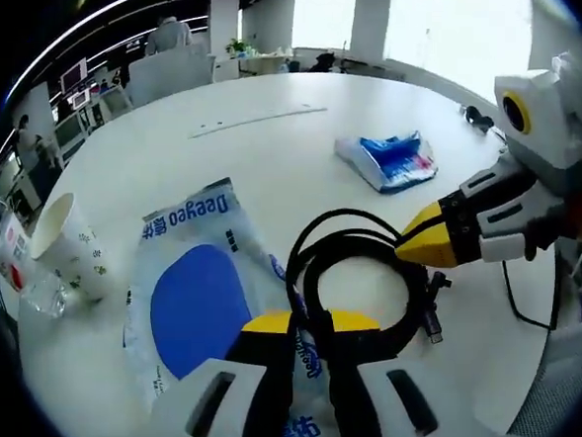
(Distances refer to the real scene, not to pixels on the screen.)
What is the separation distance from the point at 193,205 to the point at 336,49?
3.55 metres

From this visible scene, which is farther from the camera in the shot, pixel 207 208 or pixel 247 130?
pixel 247 130

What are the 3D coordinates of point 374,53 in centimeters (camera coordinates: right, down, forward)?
(103.4, -215.4, 193.3)

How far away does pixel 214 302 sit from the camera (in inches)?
4.89

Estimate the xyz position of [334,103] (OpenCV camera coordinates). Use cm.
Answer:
(10.4, -28.5, 45.4)

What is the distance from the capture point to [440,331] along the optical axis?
10.2cm

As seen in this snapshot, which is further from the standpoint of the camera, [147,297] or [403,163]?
[403,163]

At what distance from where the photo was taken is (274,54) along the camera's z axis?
2.51 metres

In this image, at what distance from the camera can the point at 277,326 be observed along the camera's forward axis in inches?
3.44

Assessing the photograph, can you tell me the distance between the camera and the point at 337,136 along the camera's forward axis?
311 mm

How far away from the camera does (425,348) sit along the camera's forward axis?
10.5 centimetres

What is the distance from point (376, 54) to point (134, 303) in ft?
10.03

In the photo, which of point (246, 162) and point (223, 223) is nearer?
point (223, 223)

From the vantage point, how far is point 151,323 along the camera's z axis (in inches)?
4.24

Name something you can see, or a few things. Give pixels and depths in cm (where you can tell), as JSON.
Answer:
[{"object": "flat blue-and-white pouch", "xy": [200, 296], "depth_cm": 12.6}, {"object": "coiled black cable", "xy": [363, 281]}, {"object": "white table", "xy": [264, 167], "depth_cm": 24.6}, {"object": "paper cup", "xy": [66, 256]}]

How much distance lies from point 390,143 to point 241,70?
5.34 metres

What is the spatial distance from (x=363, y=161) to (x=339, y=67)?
2845 millimetres

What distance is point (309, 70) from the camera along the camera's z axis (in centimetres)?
208.8
